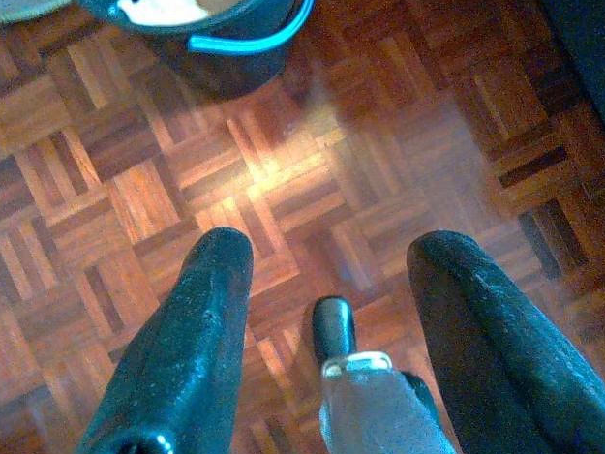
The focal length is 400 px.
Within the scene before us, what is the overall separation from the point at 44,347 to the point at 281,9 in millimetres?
694

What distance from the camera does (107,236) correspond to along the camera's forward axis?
699 mm

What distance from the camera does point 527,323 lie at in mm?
63

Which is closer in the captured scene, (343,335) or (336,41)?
(343,335)

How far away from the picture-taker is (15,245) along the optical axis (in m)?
0.707

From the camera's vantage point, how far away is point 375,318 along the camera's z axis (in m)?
0.682

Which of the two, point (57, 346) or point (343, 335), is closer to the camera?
point (343, 335)

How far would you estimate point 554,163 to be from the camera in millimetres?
677

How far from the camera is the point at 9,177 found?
0.710 metres

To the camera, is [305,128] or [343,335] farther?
[305,128]

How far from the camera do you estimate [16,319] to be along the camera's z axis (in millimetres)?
701

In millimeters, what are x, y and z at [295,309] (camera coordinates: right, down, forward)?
(-12, 145, 687)

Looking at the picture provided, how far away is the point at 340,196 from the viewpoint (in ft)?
2.269

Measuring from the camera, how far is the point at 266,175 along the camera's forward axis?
0.694 m

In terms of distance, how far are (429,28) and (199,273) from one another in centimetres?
76.1

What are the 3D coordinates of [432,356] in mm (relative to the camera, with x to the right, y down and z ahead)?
(31, 31, 92)

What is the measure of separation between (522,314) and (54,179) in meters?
0.814

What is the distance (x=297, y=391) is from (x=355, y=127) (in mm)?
477

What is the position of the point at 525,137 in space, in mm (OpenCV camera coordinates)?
(394, -157, 682)

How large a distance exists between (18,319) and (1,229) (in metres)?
0.168

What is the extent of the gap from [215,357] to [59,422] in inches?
32.76
